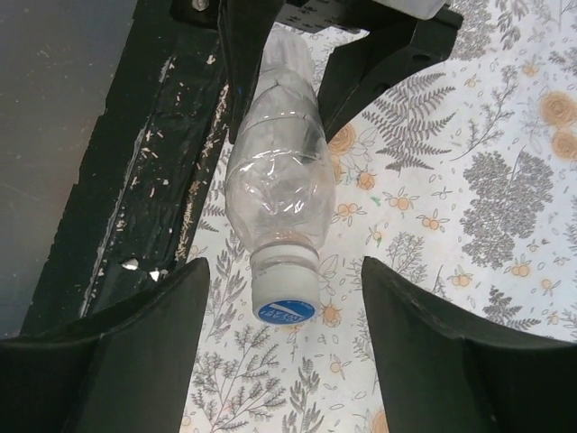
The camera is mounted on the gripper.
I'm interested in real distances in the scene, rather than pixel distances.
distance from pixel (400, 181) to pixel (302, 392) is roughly 0.228 m
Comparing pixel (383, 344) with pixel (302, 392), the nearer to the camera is pixel (383, 344).
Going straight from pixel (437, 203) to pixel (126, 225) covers 0.321 m.
